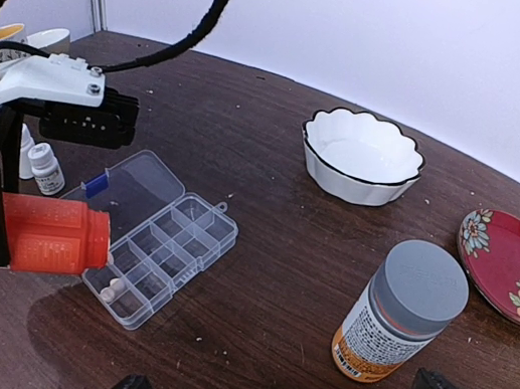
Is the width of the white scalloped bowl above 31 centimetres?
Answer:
No.
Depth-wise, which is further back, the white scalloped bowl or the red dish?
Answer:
The white scalloped bowl.
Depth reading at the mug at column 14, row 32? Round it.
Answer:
Around 34 centimetres.
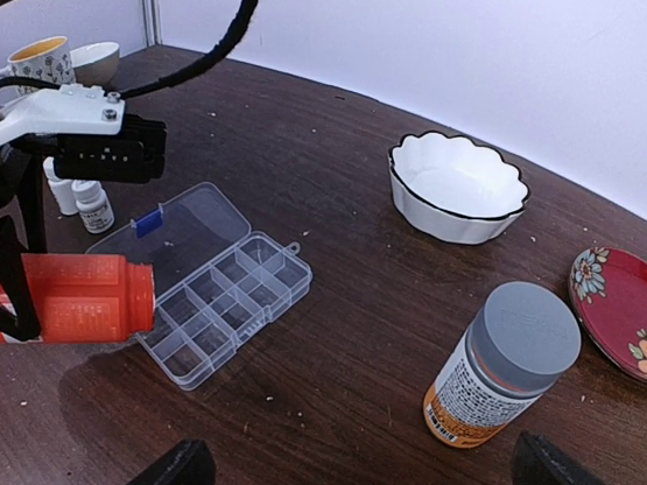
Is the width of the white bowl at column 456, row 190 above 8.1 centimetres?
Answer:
Yes.
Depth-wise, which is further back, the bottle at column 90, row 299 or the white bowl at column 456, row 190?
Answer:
The white bowl.
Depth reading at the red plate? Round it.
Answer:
Around 32 centimetres.
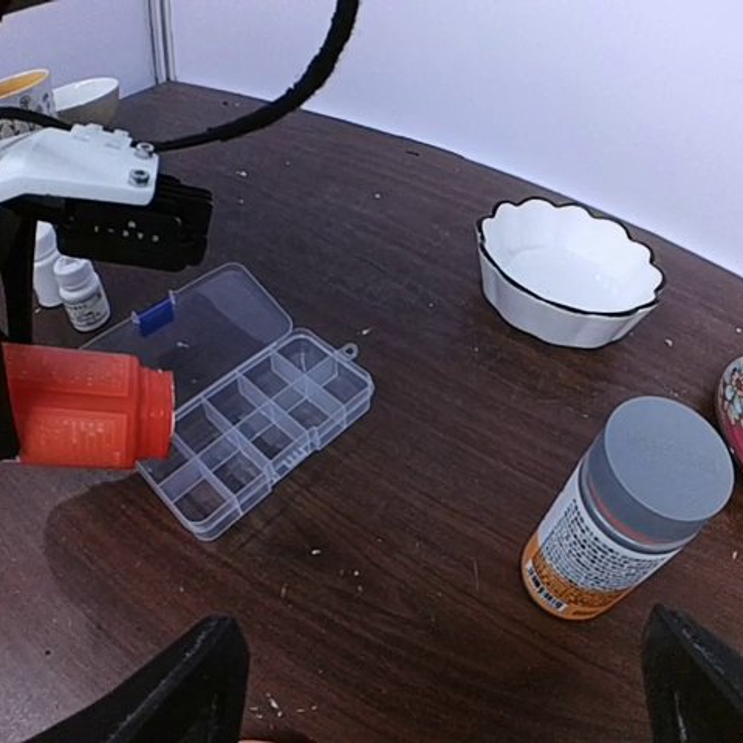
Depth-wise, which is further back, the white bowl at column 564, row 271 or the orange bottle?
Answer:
The white bowl.
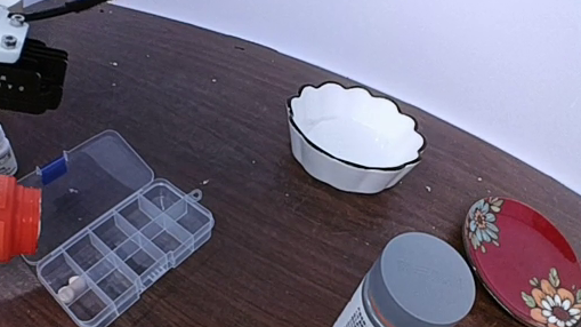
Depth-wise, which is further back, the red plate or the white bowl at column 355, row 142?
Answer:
The white bowl.
